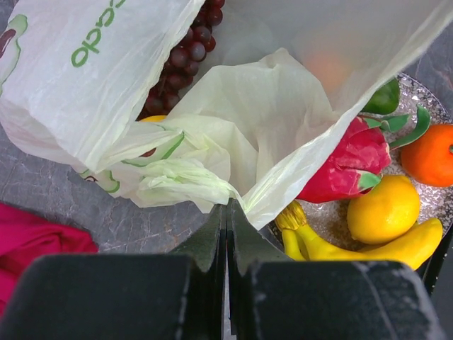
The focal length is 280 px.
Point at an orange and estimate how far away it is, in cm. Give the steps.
Location: (427, 159)
Opposite edges: (427, 131), (427, 184)
Apparent size = 184 − 131 = 53 px
Physical size ≈ 6.1 cm
Distance = focal length × physical size / apparent size = 280 × 6.1 / 53 = 32.2 cm
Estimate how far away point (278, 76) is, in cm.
25.1
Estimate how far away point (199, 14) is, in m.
0.320
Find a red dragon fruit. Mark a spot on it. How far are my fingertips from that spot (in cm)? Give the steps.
Where the fingertips would meet: at (227, 205), depth ≈ 14.9 cm
Red dragon fruit: at (350, 171), depth ≈ 25.7 cm
Ahead = object depth − fingertip depth = 25.7 − 14.9 = 10.8 cm
Right of the fingertips ≈ 11.3 cm
Down from the fingertips ≈ -1.8 cm
Distance = √(ahead² + right² + down²) = √(10.8² + 11.3² + (-1.8)²) = 15.7 cm
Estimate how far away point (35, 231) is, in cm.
29.8
